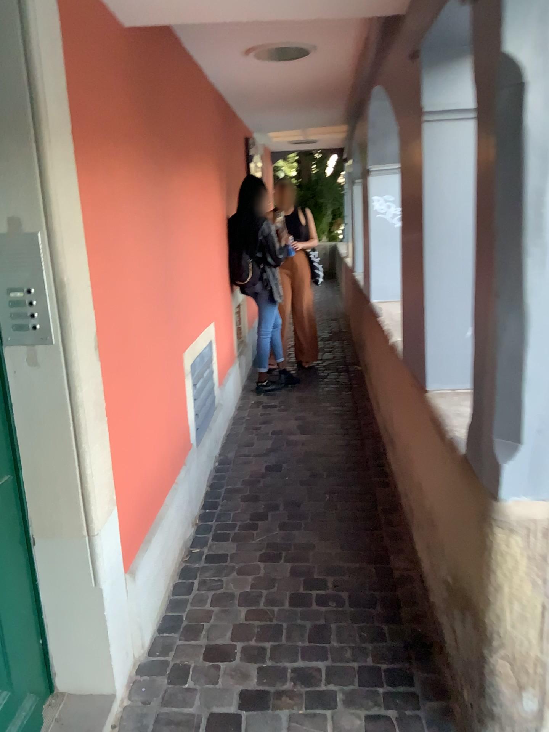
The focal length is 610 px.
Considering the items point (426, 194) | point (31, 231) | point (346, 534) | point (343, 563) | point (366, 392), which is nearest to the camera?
point (31, 231)

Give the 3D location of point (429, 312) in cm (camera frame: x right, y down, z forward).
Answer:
(59, -17, 229)

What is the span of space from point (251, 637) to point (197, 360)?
1.44m

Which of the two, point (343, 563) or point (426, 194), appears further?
point (343, 563)

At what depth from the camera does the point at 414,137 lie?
81.3 inches

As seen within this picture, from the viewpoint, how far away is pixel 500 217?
1.25 metres

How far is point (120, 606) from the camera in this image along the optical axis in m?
1.77

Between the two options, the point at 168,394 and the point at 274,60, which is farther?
the point at 274,60

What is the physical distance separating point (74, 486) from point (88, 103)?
104 centimetres

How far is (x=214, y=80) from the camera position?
143 inches

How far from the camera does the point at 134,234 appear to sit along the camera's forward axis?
6.64 feet

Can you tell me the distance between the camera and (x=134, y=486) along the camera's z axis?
2.00 meters

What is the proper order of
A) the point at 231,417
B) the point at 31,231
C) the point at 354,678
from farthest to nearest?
the point at 231,417, the point at 354,678, the point at 31,231

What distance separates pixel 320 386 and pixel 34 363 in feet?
11.0

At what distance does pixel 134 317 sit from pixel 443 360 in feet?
3.61

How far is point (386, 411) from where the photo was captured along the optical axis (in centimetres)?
374

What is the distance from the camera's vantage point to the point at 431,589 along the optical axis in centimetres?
212

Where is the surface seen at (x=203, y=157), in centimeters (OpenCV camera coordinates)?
(-38, -109, 329)

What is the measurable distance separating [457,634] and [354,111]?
12.9 feet

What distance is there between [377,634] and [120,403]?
114cm

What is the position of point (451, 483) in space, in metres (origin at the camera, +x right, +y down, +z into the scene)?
(0.51, 0.36, 1.75)

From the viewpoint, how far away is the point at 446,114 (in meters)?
1.96

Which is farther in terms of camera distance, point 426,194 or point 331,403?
point 331,403
